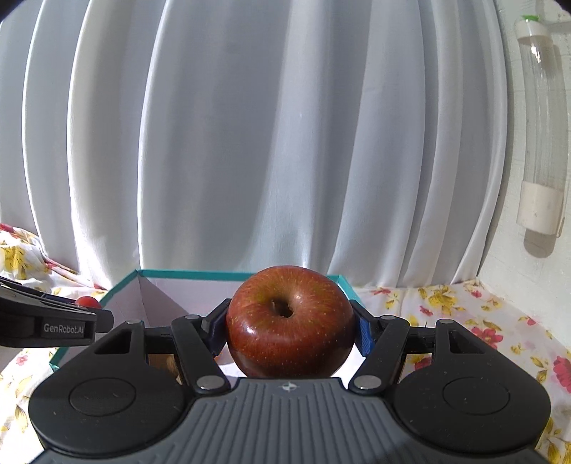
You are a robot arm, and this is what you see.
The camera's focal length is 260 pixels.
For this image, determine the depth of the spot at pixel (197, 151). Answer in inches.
15.0 inches

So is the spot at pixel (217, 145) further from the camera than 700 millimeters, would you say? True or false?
False

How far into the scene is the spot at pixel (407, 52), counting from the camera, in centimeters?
33.4 centimeters

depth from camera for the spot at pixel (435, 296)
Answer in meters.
0.478 meters

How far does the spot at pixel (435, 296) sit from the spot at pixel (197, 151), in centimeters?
52.0 centimeters

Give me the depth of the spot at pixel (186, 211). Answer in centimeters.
41.2 centimeters

